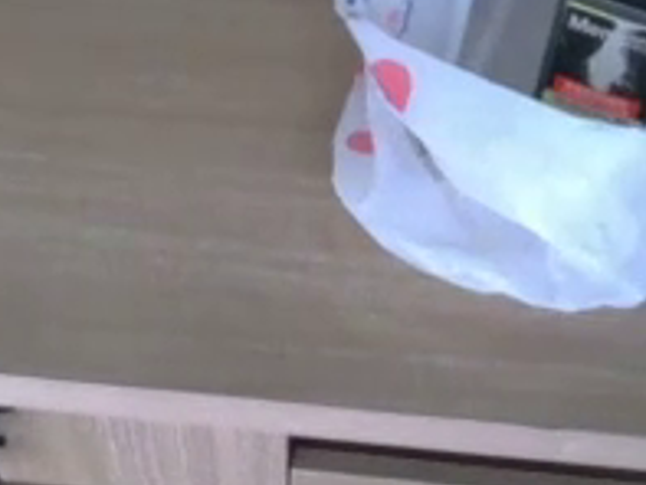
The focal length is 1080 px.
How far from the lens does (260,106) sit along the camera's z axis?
0.56m

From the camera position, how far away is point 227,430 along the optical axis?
50.7 centimetres

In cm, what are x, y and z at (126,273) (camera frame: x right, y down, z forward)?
(-8.9, 1.5, 49.1)

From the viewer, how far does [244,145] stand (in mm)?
543

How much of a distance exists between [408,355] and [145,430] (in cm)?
13.5

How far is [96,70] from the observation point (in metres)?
0.57

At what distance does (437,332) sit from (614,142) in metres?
0.11

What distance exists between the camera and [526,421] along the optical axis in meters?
0.45

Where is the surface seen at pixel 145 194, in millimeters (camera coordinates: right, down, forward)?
(-85, -22, 520)

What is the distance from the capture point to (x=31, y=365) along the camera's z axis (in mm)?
458

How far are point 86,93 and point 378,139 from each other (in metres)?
0.16

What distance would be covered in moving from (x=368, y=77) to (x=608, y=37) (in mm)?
108

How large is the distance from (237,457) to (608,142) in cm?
22.9

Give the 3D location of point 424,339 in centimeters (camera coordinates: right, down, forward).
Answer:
(4.3, 4.3, 47.5)

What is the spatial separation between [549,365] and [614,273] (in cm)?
4.9

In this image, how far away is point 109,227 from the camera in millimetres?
507

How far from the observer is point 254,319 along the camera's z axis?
0.48 meters

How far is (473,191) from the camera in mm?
467
